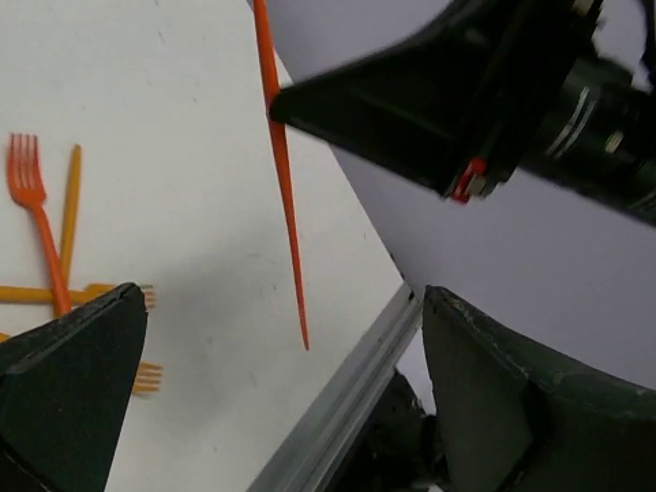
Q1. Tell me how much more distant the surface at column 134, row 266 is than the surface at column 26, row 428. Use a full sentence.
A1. The depth of the surface at column 134, row 266 exceeds that of the surface at column 26, row 428 by 30.4 cm.

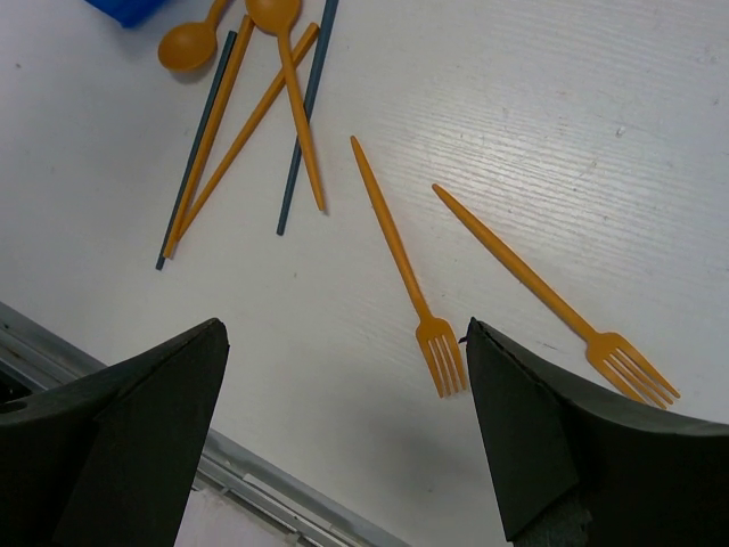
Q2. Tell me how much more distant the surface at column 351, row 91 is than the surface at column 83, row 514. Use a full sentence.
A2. The depth of the surface at column 351, row 91 exceeds that of the surface at column 83, row 514 by 22.6 cm.

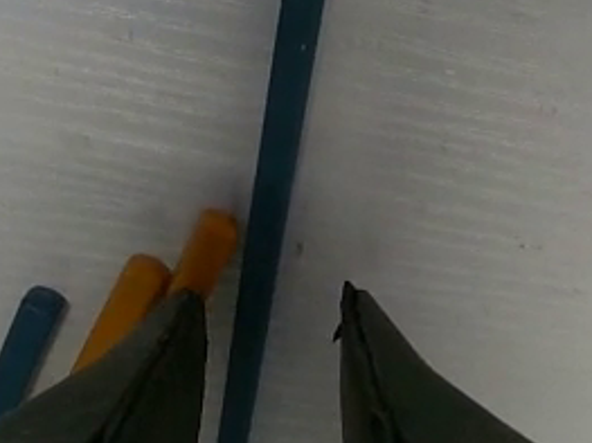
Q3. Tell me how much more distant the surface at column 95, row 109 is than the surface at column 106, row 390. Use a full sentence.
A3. The depth of the surface at column 95, row 109 exceeds that of the surface at column 106, row 390 by 4.8 cm.

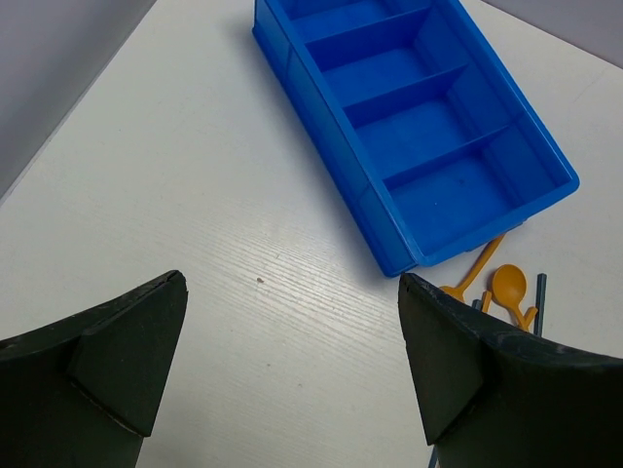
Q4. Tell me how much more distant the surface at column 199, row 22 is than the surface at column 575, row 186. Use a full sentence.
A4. The depth of the surface at column 199, row 22 exceeds that of the surface at column 575, row 186 by 8.6 cm.

